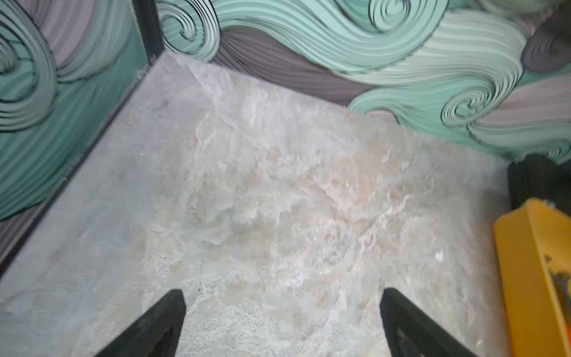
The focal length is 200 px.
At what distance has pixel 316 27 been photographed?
0.39m

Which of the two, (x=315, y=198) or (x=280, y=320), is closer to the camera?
(x=280, y=320)

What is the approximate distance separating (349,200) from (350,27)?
313mm

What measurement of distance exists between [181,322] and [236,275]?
0.526 feet

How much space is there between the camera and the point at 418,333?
0.07 meters

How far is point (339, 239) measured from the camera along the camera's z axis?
0.999 feet

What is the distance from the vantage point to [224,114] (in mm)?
363

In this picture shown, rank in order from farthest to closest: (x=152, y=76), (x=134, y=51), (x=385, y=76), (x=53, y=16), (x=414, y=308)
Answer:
(x=385, y=76) → (x=134, y=51) → (x=152, y=76) → (x=53, y=16) → (x=414, y=308)

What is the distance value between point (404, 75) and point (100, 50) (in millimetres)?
572

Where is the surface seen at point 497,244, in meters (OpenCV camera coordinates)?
(0.413, 0.112, 0.381)

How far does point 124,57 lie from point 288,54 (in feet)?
1.02

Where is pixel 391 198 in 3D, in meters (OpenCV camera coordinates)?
(0.205, 0.028, 0.374)

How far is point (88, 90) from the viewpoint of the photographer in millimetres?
304

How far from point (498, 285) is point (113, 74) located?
29.42 inches

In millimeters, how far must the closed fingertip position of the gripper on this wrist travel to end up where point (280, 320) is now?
172

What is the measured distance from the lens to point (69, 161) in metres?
0.29

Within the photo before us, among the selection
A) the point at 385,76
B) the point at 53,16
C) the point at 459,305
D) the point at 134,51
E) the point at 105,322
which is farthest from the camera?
the point at 385,76

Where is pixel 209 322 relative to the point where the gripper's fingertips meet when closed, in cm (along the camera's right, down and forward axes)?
(-7.8, 9.1, 12.1)

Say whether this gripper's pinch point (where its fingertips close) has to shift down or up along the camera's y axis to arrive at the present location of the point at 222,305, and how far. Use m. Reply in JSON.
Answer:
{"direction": "down", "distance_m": 0.081}

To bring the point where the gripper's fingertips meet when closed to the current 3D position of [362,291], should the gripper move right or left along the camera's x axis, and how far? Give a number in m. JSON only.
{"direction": "right", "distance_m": 0.111}

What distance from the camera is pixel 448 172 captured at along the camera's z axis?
1.515 feet

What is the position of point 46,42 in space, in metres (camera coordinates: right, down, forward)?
(-0.281, -0.156, 0.239)

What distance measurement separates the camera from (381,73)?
1.461 feet

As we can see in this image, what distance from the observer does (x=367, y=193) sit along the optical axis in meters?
0.36

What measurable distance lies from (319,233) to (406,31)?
39.8cm

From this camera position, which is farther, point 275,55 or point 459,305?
point 275,55

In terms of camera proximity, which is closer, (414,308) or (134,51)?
(414,308)
